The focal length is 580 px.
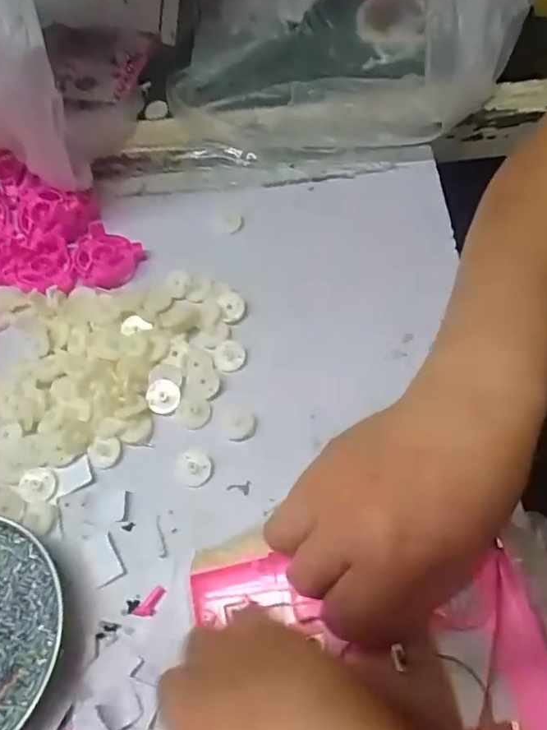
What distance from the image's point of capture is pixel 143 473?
38.3 cm

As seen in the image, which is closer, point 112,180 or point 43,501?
point 43,501

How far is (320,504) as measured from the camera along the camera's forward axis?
10.04 inches

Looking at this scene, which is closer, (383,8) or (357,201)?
(357,201)

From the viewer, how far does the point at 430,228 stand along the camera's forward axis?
1.510 ft

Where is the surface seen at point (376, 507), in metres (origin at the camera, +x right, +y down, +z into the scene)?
(0.042, 0.058, 0.238)

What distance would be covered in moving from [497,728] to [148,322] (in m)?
0.318

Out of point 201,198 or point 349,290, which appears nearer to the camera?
point 349,290

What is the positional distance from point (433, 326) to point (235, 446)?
0.539 feet

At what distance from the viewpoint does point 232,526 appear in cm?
35.9

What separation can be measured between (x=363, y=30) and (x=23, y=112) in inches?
14.55

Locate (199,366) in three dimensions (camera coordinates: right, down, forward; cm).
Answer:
(-5.2, 0.1, 41.3)

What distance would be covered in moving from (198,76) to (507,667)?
0.537 meters

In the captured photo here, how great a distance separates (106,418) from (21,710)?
0.562 ft

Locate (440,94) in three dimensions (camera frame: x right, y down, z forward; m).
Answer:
(0.143, -0.230, 0.497)

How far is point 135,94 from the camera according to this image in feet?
1.806

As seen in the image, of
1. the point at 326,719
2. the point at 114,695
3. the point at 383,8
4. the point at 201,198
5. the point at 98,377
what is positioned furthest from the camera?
the point at 383,8

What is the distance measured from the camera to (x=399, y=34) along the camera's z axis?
1.920ft

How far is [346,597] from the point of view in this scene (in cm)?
24.0

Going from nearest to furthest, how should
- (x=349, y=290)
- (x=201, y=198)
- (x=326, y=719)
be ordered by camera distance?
1. (x=326, y=719)
2. (x=349, y=290)
3. (x=201, y=198)

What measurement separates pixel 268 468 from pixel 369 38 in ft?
1.516

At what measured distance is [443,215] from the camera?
1.518 feet

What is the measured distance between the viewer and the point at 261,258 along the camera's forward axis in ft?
1.527
